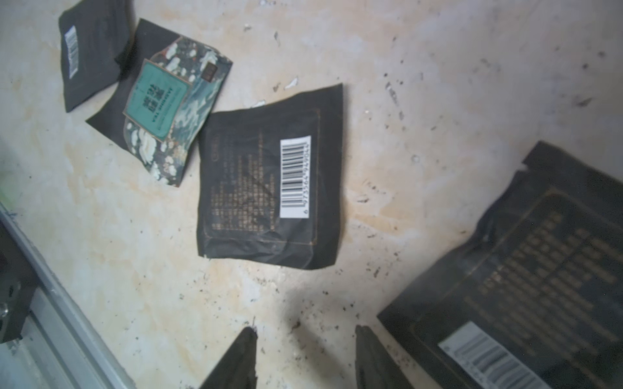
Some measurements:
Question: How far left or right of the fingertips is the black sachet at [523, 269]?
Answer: 74 mm right

